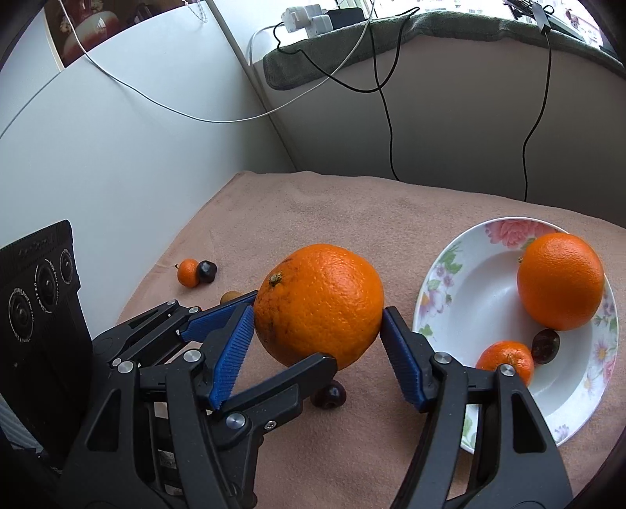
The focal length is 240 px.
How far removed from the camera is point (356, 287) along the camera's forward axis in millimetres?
104

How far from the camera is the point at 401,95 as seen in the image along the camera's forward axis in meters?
0.29

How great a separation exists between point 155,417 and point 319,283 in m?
0.09

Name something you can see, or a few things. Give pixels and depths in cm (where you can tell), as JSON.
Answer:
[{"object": "dark chestnut", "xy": [546, 345]}, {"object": "big orange", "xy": [319, 305], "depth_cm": 9.8}, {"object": "floral plate", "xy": [470, 282], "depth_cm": 15.0}, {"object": "mandarin", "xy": [507, 360]}]

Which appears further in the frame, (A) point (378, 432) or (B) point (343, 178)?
(B) point (343, 178)

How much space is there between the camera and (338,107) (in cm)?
36.5

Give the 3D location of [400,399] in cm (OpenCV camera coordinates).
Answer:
(5.8, 10.3, 13.2)

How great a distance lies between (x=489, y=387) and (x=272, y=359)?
16.9cm

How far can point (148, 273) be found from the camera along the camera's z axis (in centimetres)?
33.4

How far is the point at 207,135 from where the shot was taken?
1.224 ft

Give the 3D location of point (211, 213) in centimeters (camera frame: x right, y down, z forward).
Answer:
(-17.5, -5.8, 38.2)

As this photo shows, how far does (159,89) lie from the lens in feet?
0.88

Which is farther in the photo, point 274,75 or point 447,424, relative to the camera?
point 274,75

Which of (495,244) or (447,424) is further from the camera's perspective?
(495,244)

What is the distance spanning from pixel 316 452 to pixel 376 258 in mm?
169

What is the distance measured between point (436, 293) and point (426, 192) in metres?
0.14

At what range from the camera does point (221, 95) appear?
36.6 cm

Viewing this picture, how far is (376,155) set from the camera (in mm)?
403
